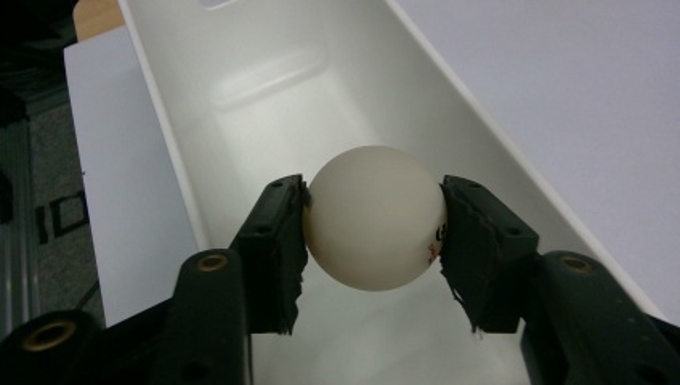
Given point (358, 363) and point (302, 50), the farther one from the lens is point (302, 50).
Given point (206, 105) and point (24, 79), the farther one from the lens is point (24, 79).
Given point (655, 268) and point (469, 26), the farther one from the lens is point (469, 26).
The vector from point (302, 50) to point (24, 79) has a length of 133.1 cm.
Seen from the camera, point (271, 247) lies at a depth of 7.3 cm.
